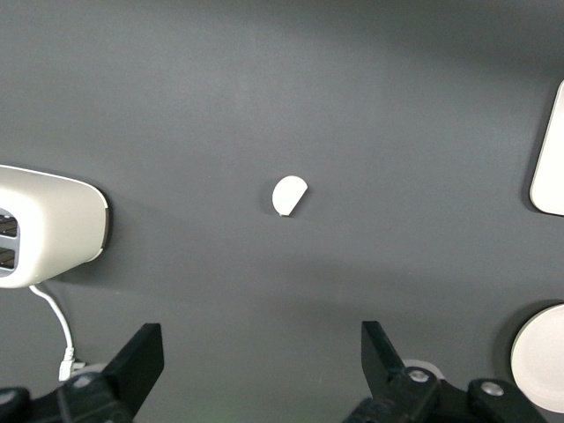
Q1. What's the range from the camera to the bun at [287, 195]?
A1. It's 53.0 centimeters away.

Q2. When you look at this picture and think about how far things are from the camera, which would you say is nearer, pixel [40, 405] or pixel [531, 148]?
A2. Pixel [40, 405], by the look of it.

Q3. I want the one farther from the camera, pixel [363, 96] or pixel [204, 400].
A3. Looks like pixel [204, 400].

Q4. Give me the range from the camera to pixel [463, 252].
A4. 56.6 centimeters.

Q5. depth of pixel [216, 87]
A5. Pixel [216, 87] sits about 53.7 centimeters away.

